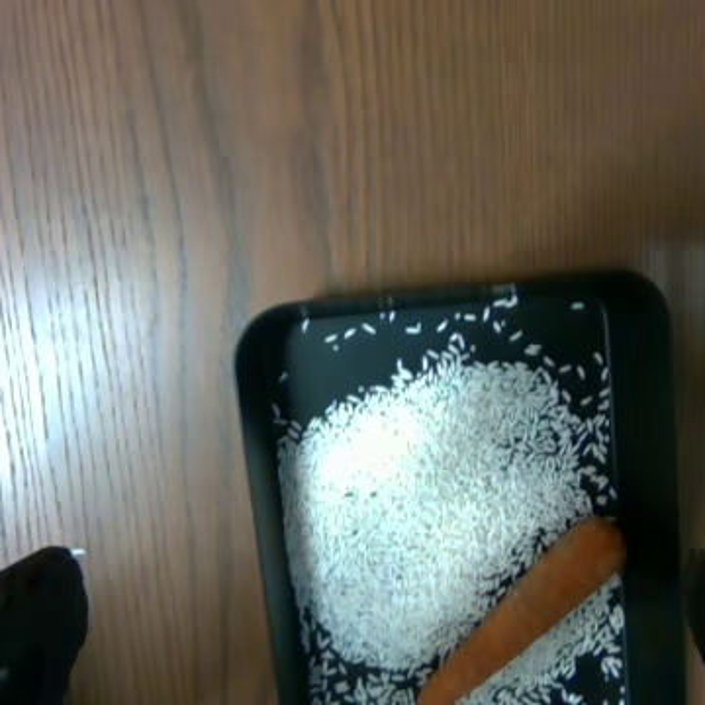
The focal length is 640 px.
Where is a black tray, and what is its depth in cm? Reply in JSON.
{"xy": [600, 312], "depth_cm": 31.1}
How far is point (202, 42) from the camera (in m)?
0.279
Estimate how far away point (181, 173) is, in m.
0.285
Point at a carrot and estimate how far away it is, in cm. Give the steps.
Pixel: (582, 559)
Edges: (503, 600), (538, 637)
Apparent span = √((538 - 503)² + (637 - 600)²) = 51 px
True span ≈ 2.3 cm
Depth = focal length × true span / apparent span = 640 × 2.3 / 51 = 28.9 cm
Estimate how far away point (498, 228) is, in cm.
30.3
